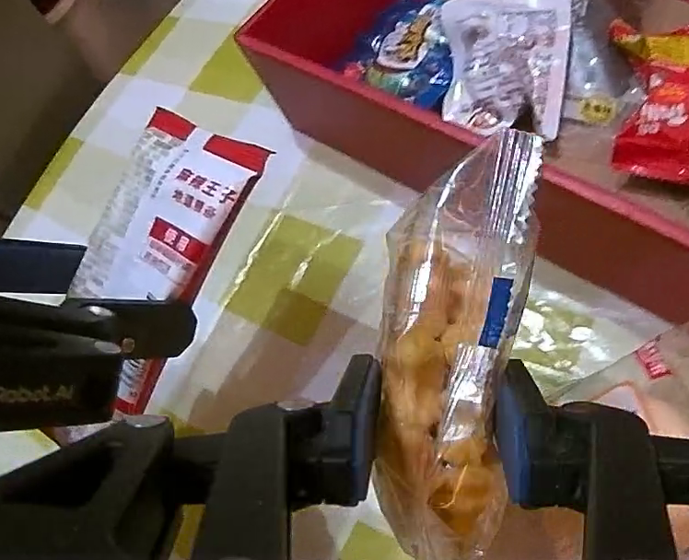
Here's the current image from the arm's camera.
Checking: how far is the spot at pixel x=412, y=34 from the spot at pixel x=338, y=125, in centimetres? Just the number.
7.0
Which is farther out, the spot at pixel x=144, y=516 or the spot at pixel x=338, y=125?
spot at pixel x=338, y=125
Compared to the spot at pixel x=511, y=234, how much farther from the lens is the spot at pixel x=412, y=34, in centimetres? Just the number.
21.1
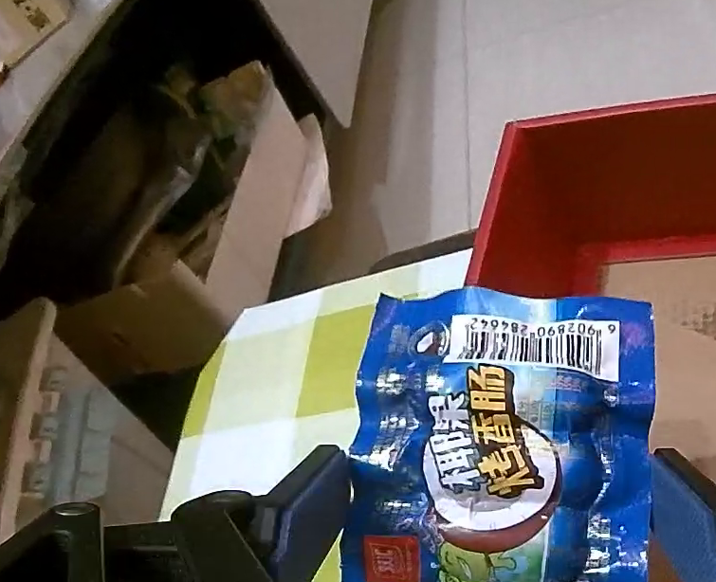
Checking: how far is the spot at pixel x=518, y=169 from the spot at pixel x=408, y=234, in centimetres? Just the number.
52.3
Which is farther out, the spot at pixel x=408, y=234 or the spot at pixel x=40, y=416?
spot at pixel x=408, y=234
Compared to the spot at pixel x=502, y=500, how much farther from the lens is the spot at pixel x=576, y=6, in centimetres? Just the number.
74.5
